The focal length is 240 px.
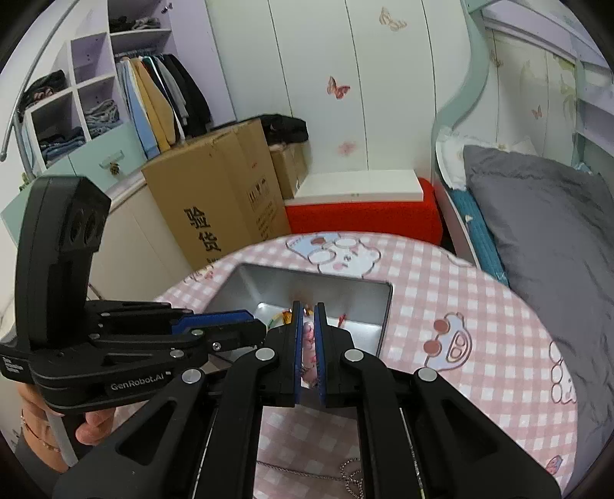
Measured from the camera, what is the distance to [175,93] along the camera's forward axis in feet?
2.92

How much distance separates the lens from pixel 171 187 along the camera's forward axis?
0.78 meters

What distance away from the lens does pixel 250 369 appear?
7.0 centimetres

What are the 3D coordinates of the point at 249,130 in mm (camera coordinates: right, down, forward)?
(-212, -450, 797)

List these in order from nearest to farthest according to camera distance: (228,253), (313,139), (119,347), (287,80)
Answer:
(119,347), (228,253), (287,80), (313,139)

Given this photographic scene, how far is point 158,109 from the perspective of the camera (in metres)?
0.80

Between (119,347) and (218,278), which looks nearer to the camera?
(119,347)

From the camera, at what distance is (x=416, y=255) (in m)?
0.27

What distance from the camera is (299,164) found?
1.22 meters

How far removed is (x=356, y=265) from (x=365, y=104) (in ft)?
3.67

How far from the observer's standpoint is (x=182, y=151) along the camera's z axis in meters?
0.67

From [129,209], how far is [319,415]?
0.98 meters

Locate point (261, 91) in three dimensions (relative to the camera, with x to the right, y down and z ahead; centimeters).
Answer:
(-25.1, -88.7, 110.0)

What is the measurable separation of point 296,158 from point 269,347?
48.31 inches

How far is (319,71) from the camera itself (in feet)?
3.18

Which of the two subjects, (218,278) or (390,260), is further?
(218,278)

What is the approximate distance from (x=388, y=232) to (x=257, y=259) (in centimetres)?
90.4

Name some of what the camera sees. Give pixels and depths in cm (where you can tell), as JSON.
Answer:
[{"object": "cardboard box", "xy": [219, 200], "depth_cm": 77.2}, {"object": "tin", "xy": [307, 284], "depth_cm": 20.4}, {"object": "grey-covered bed", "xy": [537, 230]}]
